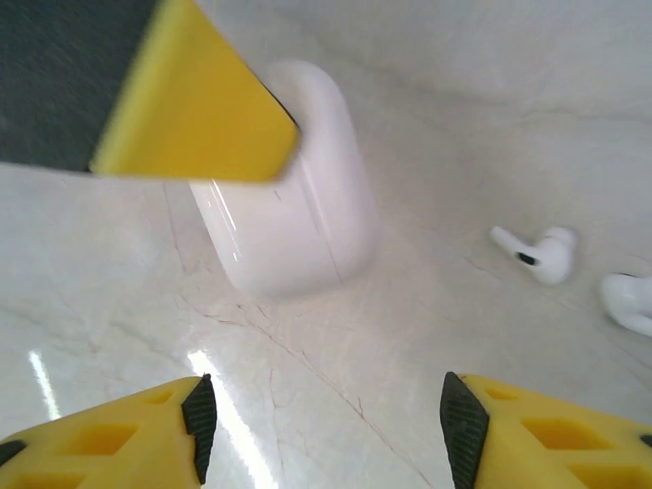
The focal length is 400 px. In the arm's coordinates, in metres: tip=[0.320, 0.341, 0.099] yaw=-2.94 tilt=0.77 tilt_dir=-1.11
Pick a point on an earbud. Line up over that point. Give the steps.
Earbud: at (626, 294)
Spot straight below the gripper: (375, 380)
Error right in the image ≈ 0.095 m
Error up in the image ≈ 0.030 m
Image right, in the arm's axes = (cos(yaw), sin(yaw)) = (cos(-2.94), sin(-2.94)) = (-0.980, -0.200)
Image up, in the arm's axes = (-sin(yaw), cos(yaw)) = (0.200, -0.980)
Move = error right × image right + error up × image up = 0.095 × (-0.980, -0.200) + 0.030 × (0.200, -0.980) = (-0.087, -0.048) m
Goal = tip + move = (0.320, 0.341) + (-0.087, -0.048) = (0.233, 0.293) m
Length of the move = √((-0.087)² + (-0.048)²) = 0.099 m
Lined up to begin with (within 0.02 m)? 0.099 ≥ 0.02, so no
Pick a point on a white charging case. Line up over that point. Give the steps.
White charging case: at (295, 234)
Spot straight below the gripper: (375, 380)
Error right in the image ≈ -0.006 m
Error up in the image ≈ 0.037 m
Image right, in the arm's axes = (cos(yaw), sin(yaw)) = (cos(-2.94), sin(-2.94)) = (-0.980, -0.200)
Image up, in the arm's axes = (-sin(yaw), cos(yaw)) = (0.200, -0.980)
Move = error right × image right + error up × image up = -0.006 × (-0.980, -0.200) + 0.037 × (0.200, -0.980) = (0.013, -0.035) m
Goal = tip + move = (0.320, 0.341) + (0.013, -0.035) = (0.333, 0.306) m
Length of the move = √(0.013² + (-0.035)²) = 0.037 m
Lined up to begin with (within 0.02 m)? 0.037 ≥ 0.02, so no
